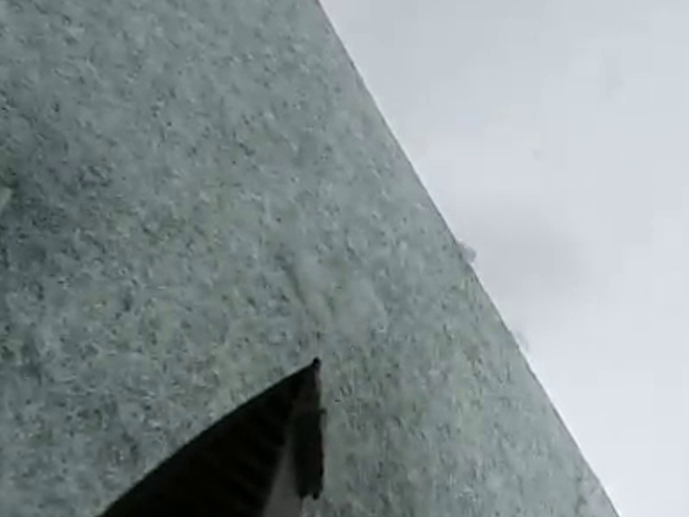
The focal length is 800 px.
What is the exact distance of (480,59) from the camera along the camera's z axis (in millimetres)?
431

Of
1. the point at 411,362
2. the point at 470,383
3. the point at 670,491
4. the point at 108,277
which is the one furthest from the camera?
the point at 670,491

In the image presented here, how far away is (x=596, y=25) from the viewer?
0.404 m

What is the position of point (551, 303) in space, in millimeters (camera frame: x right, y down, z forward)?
(119, 26, 455)

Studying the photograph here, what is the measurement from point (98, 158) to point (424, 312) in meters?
0.186

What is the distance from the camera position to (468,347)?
412mm

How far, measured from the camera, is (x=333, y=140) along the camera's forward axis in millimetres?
393

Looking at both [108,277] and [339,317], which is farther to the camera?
[339,317]

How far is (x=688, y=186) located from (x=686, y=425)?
5.39 inches

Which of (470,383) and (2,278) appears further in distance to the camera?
(470,383)

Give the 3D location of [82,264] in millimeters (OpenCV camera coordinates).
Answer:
(-75, 2, 232)

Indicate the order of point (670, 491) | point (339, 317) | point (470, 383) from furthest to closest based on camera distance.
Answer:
point (670, 491) → point (470, 383) → point (339, 317)

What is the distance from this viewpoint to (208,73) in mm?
332

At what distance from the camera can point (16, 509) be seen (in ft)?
0.607

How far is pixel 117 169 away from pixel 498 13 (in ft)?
0.797

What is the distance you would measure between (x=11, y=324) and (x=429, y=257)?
0.253 m

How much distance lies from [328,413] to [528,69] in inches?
9.00

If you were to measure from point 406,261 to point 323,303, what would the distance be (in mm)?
87

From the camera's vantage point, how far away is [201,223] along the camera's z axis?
28.3 centimetres

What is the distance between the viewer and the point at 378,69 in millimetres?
455

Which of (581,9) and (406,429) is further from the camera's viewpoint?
(581,9)

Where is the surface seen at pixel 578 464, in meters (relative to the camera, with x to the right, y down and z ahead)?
(0.136, 0.120, 0.458)

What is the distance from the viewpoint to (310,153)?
370 millimetres
